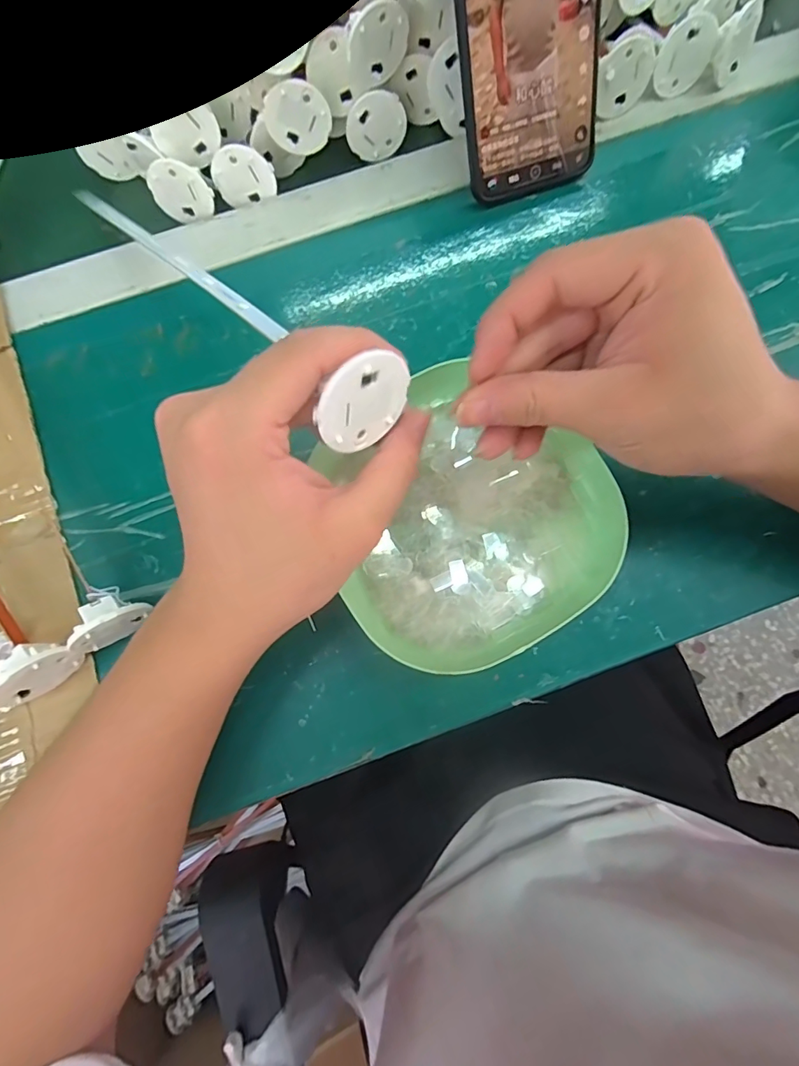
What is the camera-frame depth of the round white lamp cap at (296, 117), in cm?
29.1
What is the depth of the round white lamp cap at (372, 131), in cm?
30.7
